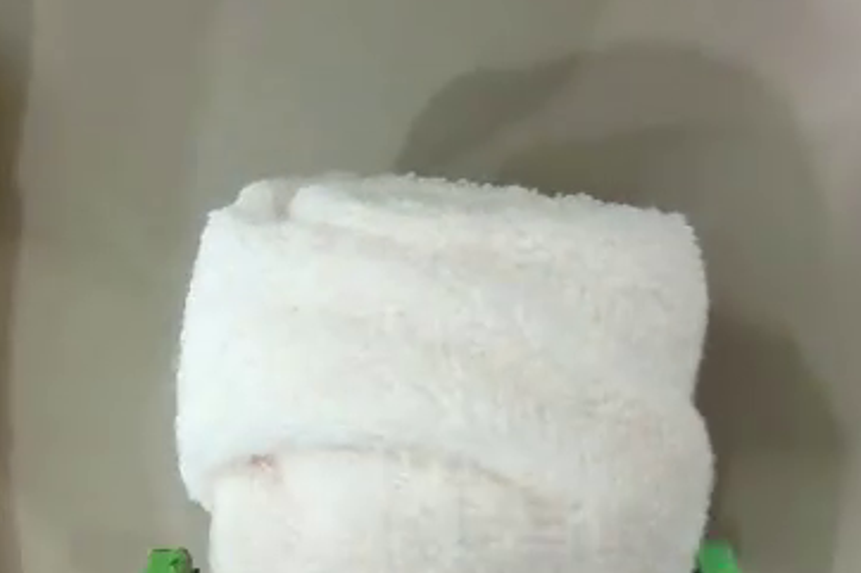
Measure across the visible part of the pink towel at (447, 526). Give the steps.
Physical size ≈ 6.6 cm
Endpoints: (209, 537), (708, 516)
Apparent size = sqrt((708 - 209)^2 + (537 - 516)^2) = 499 px
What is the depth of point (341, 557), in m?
0.10
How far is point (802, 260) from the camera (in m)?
0.14
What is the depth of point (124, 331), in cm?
19.4
